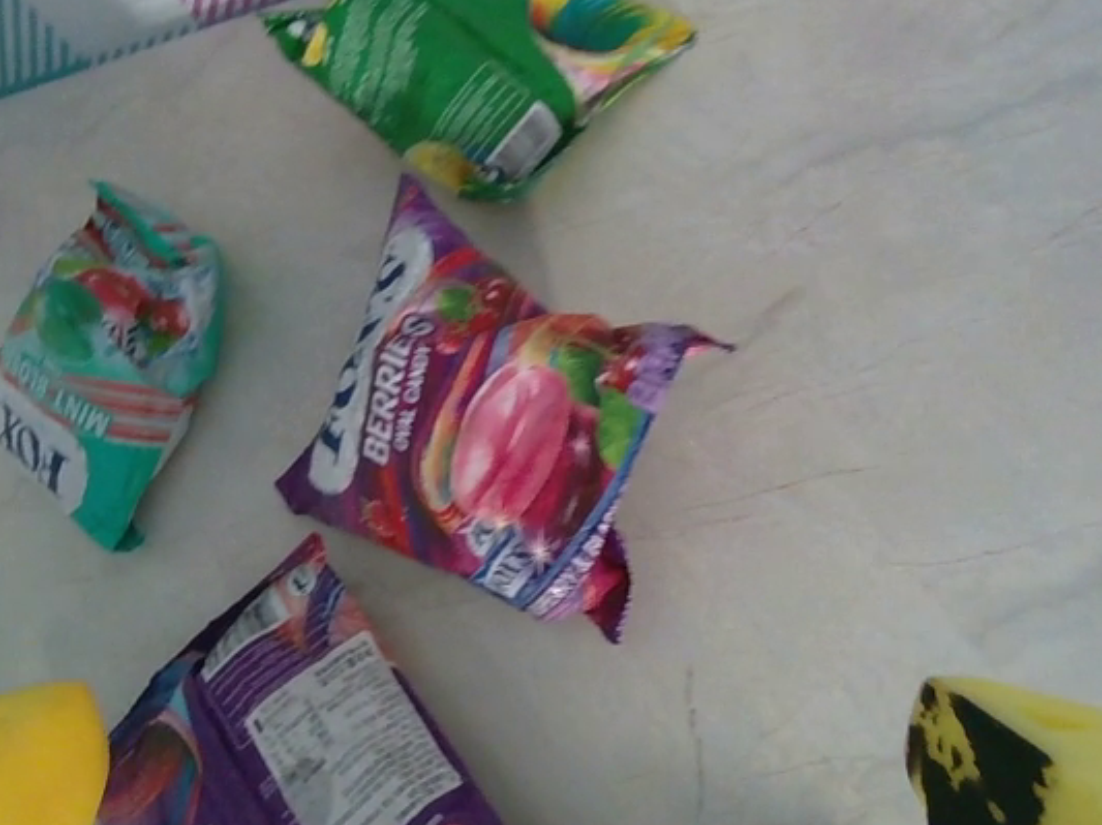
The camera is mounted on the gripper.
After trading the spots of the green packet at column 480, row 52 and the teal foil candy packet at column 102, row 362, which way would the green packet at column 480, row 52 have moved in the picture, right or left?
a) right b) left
b

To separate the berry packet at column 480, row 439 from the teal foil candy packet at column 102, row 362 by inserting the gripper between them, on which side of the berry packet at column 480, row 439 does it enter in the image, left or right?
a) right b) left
b

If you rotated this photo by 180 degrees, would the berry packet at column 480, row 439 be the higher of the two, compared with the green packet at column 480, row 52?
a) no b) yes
b

